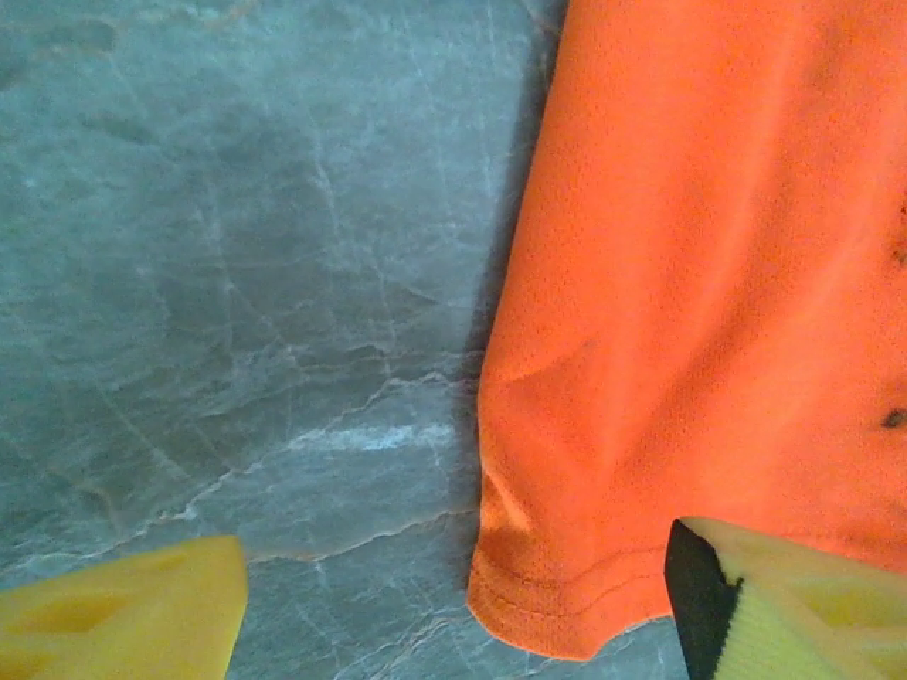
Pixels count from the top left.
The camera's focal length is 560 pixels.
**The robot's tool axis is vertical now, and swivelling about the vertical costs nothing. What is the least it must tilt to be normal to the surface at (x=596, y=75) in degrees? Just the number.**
3

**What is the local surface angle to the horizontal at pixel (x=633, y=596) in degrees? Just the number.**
32

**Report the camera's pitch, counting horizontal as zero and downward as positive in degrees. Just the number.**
63

